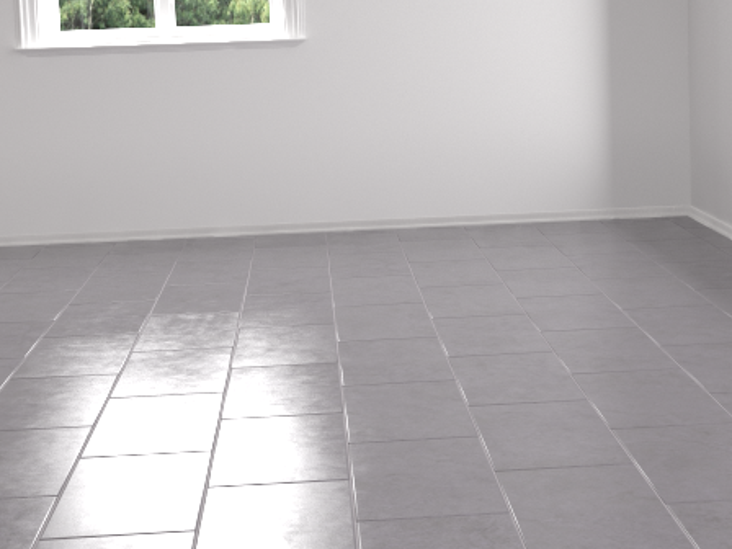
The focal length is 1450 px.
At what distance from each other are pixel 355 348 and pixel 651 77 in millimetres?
2710

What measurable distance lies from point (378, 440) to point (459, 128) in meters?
3.19

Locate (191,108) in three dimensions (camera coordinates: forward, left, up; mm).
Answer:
(6311, 759, 725)

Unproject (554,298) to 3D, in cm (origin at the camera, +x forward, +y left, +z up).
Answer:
(484, -63, -8)

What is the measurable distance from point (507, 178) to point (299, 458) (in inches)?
132

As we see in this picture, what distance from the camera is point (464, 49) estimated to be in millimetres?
6314

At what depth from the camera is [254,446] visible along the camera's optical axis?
11.0ft

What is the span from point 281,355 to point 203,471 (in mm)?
1029

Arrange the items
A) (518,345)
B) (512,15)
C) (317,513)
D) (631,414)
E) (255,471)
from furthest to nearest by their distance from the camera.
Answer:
(512,15), (518,345), (631,414), (255,471), (317,513)

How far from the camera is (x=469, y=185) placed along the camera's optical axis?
642 cm

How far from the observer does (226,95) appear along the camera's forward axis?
6.31 meters

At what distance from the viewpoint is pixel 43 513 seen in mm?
2988

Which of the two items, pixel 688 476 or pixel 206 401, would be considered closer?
pixel 688 476

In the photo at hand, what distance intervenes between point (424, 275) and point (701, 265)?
1.02m

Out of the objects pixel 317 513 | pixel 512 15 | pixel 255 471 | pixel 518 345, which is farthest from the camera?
pixel 512 15

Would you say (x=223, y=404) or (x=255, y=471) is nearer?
(x=255, y=471)

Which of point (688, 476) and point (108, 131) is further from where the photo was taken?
point (108, 131)

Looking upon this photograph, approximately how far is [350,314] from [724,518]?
209 centimetres

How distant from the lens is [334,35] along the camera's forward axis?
6.28 meters

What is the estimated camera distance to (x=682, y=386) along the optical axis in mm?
3714

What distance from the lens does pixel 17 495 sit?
310cm

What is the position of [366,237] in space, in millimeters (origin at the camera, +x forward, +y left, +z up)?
(6228, -5, 160)

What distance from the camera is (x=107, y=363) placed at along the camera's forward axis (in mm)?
4205
